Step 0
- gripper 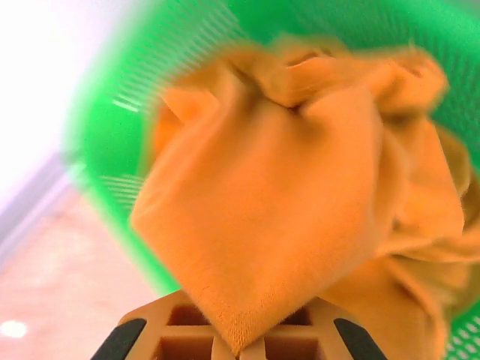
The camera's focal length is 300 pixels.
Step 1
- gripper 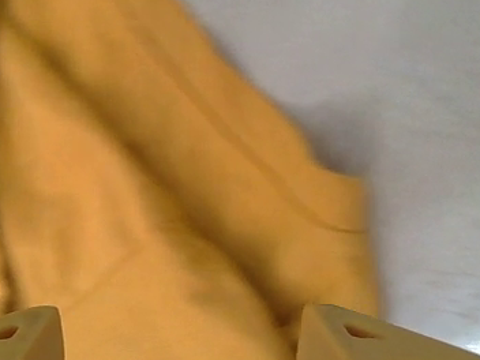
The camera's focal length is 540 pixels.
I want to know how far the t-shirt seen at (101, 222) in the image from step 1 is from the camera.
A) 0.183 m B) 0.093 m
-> A)
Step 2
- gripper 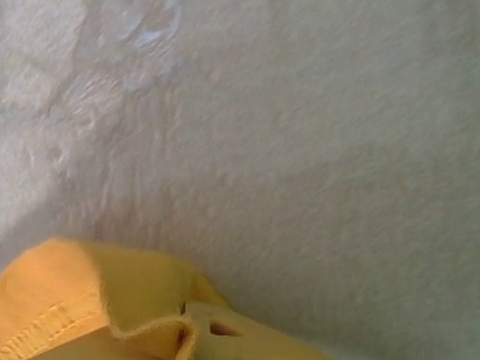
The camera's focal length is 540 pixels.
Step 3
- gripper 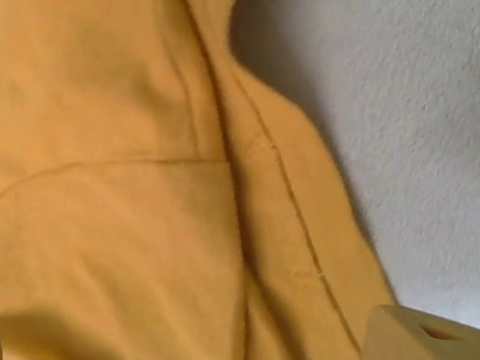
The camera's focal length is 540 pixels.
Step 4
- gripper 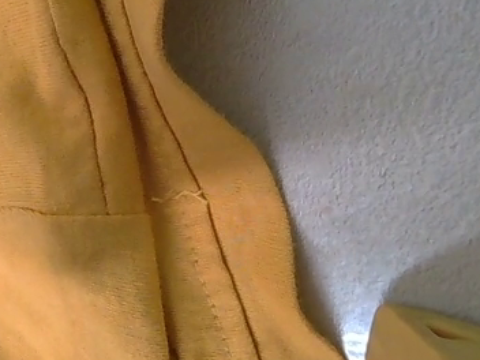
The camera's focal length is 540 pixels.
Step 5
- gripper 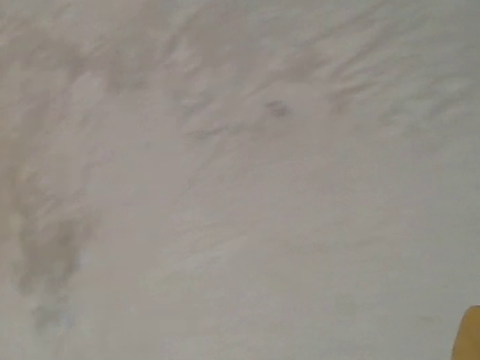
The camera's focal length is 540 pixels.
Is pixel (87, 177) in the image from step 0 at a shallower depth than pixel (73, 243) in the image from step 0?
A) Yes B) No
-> A)
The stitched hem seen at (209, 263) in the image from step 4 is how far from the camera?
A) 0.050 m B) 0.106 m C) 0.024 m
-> B)
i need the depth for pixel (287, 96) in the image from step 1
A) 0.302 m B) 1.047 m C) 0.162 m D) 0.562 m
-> C)
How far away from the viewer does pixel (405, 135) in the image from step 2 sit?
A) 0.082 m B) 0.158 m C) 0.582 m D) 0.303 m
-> A)
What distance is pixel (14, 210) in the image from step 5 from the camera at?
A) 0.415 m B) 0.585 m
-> A)
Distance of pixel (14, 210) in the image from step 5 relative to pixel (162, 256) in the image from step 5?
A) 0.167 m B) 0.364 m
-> A)
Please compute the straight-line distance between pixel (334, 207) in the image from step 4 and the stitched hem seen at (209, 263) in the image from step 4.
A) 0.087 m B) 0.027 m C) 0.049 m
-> B)
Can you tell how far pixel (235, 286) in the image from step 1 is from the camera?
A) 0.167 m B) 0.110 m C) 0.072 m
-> A)
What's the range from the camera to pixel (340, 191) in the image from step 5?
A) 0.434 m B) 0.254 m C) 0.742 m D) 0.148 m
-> B)
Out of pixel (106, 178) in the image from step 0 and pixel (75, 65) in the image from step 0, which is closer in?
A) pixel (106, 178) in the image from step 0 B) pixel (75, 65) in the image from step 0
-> A)
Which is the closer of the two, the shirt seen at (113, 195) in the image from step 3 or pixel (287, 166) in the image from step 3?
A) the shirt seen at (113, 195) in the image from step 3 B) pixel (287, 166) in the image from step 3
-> B)
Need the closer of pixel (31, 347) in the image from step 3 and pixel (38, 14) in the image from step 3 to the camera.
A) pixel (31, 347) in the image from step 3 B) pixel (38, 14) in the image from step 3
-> B)
